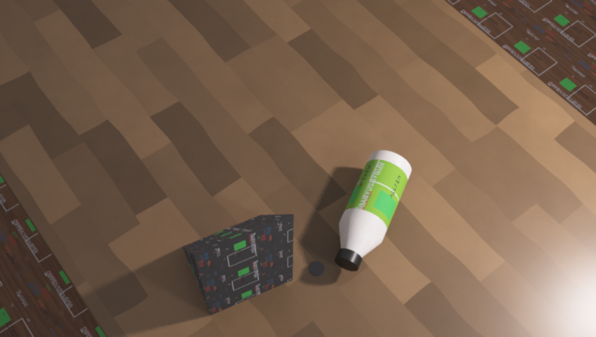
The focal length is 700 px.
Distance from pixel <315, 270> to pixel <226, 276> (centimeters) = 14.0
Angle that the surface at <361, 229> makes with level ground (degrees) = 27
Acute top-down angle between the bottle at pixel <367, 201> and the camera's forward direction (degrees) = 23
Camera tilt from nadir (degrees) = 31
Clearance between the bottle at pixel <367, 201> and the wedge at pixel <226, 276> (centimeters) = 5.1
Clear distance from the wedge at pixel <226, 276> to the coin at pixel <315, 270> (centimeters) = 2.3
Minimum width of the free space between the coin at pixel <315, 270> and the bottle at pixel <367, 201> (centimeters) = 2.2
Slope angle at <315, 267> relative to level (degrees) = 0
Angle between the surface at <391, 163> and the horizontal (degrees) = 8
